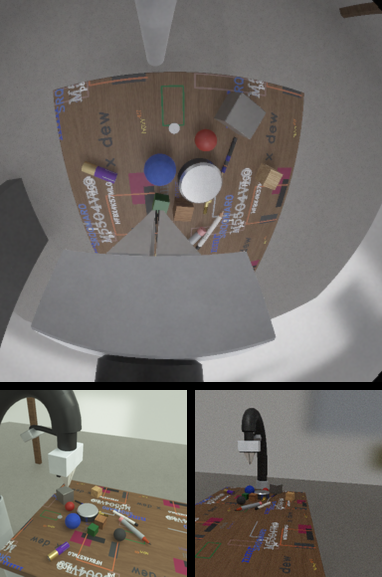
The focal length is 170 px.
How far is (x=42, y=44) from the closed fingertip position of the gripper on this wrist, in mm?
1230

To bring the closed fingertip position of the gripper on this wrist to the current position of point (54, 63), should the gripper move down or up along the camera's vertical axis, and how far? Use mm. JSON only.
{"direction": "up", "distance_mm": 754}

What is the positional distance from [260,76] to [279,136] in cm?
79.1

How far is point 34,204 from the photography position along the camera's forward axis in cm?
92.6

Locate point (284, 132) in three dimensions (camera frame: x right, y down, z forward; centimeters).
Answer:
(21.5, -12.8, 33.8)

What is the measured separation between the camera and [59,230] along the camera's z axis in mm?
1074

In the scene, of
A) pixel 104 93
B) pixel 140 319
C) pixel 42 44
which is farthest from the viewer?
pixel 42 44

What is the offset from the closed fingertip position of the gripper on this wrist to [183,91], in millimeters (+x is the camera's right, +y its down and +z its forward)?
(23, -193, 103)

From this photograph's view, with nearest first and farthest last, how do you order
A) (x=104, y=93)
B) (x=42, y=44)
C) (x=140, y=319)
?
(x=140, y=319) → (x=104, y=93) → (x=42, y=44)

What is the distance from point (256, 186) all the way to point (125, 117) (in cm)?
31.4

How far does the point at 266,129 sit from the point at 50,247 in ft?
5.763

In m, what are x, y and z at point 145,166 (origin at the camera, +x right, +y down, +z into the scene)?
(-0.075, -0.041, 0.280)

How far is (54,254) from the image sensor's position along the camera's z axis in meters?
1.190

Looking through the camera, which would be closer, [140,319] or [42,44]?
[140,319]

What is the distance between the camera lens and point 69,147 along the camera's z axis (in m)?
0.268

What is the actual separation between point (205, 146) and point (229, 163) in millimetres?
87

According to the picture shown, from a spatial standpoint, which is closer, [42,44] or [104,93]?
[104,93]

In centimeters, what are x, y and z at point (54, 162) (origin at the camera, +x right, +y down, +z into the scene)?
(-84.4, -18.2, 83.8)

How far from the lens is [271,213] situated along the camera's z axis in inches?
17.46

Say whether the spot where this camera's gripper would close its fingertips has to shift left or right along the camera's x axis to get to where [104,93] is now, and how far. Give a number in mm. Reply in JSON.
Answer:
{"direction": "left", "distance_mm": 112}

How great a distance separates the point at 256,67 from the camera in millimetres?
806

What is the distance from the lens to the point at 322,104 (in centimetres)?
97.8

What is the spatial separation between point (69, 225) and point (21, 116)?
34.45 inches

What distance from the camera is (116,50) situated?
63.5 centimetres

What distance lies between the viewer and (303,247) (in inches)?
70.71

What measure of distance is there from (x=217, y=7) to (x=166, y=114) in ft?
3.240

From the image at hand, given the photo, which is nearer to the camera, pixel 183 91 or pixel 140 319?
pixel 140 319
